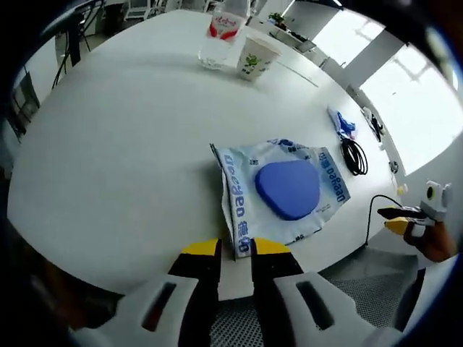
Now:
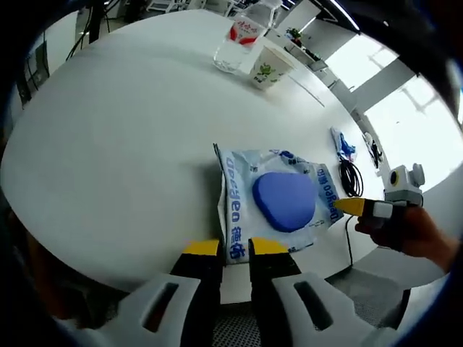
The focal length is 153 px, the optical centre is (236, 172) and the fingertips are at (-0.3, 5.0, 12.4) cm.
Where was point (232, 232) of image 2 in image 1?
[238, 227]
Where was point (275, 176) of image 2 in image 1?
[276, 166]
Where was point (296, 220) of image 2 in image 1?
[301, 207]
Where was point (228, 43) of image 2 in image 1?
[210, 40]
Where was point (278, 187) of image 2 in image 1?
[280, 177]
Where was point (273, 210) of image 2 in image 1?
[278, 200]
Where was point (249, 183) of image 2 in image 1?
[250, 177]
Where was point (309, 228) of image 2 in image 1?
[316, 214]
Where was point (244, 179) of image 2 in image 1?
[245, 174]
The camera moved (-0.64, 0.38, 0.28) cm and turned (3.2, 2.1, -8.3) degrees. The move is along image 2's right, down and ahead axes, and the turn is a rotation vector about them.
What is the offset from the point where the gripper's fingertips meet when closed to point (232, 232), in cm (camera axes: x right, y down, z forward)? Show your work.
In image 1: (238, 227)
Lens distortion: small
Corrected for the turn = (238, 227) rotated by (-3.2, -2.1, 8.3) degrees = (224, 236)
Shift in x = 224 − 232 = -8 px, too small to triangulate
Depth by eye ≈ 12.5 cm
Right of the camera ≈ -0.4 cm
Down from the camera ≈ 5.2 cm
Offset = (right, down, depth) − fingertips = (-0.4, 5.2, 12.5) − (-0.3, 5.0, 12.4) = (-0.1, 0.2, 0.1) cm
Between the fingers? yes
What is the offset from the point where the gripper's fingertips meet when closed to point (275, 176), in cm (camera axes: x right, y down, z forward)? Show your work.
In image 1: (276, 166)
Lens distortion: small
Corrected for the turn = (276, 166) rotated by (-3.2, -2.1, 8.3) degrees = (270, 180)
Shift in x = 270 − 275 = -5 px, too small to triangulate
Depth by eye ≈ 17.1 cm
Right of the camera ≈ 4.5 cm
Down from the camera ≈ 0.5 cm
Offset = (right, down, depth) − fingertips = (4.5, 0.5, 17.1) − (-0.3, 5.0, 12.4) = (4.8, -4.5, 4.7) cm
Between the fingers? no
